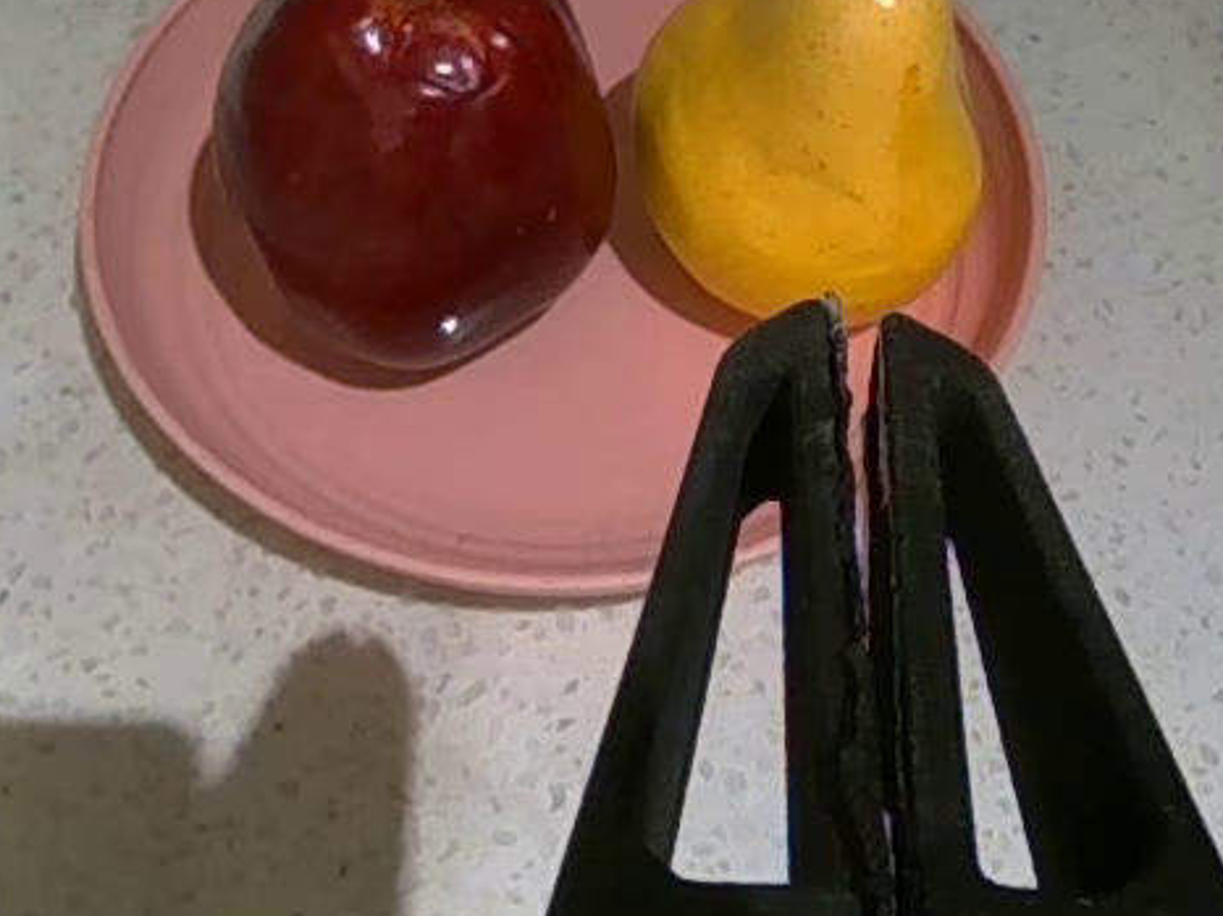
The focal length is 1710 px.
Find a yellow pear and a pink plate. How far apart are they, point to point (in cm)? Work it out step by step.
Yellow pear: at (809, 140), depth ≈ 31.1 cm
Pink plate: at (484, 481), depth ≈ 33.2 cm
Offset across the image ≈ 8.8 cm
Depth offset = 33.2 - 31.1 = 2.1 cm
Total distance = sqrt(offset across the image^2 + depth offset^2) = sqrt(8.8^2 + 2.1^2) = 9.0 cm
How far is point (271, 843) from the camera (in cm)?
29.9
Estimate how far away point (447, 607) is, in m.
0.325
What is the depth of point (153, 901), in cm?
29.2
